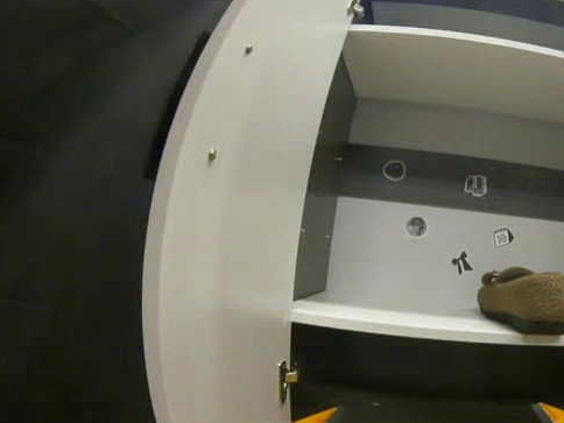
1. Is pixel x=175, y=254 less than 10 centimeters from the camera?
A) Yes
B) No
B)
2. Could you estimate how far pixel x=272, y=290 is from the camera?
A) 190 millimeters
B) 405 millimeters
B)
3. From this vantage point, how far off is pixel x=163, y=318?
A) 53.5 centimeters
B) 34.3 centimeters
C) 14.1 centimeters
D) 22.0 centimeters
D)
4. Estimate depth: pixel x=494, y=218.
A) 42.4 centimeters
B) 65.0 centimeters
B)
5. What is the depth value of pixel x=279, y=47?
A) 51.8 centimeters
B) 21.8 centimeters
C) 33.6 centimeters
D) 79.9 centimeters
C)
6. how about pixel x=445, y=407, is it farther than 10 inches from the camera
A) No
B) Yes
B)
